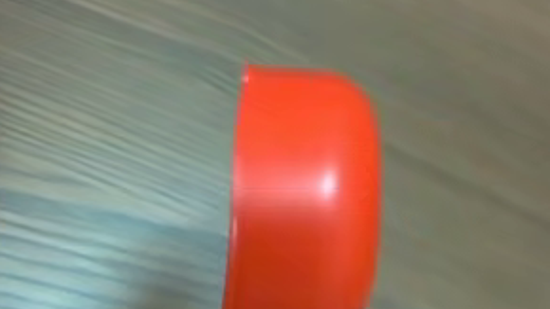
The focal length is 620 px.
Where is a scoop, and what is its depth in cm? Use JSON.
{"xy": [306, 154], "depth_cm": 11.5}
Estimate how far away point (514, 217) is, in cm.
38.3
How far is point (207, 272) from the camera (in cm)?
33.6
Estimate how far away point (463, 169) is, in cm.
38.2
